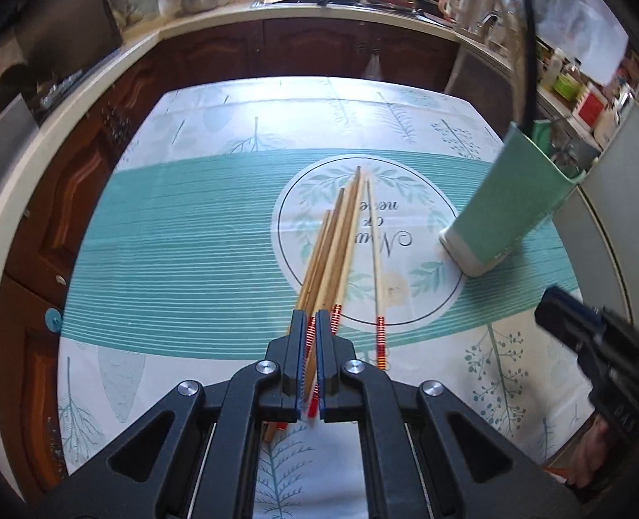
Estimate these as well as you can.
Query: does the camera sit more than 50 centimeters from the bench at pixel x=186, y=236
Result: no
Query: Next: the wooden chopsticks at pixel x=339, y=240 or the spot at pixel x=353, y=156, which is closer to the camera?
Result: wooden chopsticks at pixel x=339, y=240
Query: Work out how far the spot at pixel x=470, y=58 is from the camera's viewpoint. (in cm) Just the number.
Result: 57.1
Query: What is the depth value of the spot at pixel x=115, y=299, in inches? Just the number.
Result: 7.3
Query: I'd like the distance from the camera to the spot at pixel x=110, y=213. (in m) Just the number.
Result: 0.229
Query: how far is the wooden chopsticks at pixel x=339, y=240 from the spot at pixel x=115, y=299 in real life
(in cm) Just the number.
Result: 22.6
